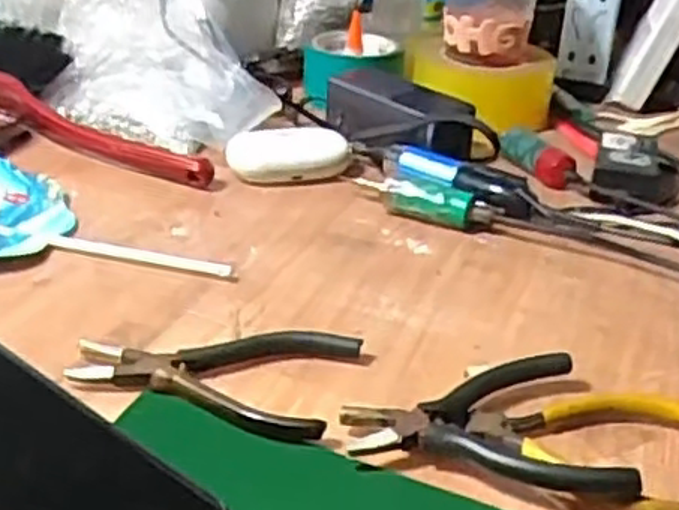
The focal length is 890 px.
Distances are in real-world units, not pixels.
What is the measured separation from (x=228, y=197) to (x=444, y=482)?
0.317m

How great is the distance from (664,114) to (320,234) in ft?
1.320

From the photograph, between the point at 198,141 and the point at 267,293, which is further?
the point at 198,141

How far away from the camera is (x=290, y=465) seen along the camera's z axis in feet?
1.342

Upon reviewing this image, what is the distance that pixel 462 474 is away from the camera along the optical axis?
40.8cm

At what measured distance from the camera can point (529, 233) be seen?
60.9 cm

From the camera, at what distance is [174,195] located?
0.661m

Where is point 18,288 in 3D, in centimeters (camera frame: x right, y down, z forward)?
(-19.1, 2.0, 52.9)

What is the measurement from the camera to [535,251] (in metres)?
0.600

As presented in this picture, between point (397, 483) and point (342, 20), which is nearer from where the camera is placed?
point (397, 483)

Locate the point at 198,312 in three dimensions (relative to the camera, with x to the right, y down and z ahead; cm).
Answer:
(-8.2, 3.4, 51.8)

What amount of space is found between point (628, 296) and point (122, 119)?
413mm

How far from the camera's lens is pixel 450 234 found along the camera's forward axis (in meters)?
0.616

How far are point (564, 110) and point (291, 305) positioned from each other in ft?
1.371

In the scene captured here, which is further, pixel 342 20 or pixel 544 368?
pixel 342 20

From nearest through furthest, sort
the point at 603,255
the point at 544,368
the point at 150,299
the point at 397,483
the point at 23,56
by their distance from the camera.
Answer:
the point at 397,483
the point at 544,368
the point at 150,299
the point at 603,255
the point at 23,56

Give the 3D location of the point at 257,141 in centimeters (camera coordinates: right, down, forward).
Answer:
(-6.2, -8.5, 67.4)

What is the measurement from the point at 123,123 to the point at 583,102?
425 millimetres

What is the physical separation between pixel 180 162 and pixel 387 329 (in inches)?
9.00

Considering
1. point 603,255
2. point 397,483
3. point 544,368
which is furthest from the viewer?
point 603,255

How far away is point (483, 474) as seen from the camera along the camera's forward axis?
0.405 metres

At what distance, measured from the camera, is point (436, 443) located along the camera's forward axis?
40.6 cm

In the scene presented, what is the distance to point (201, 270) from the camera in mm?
548
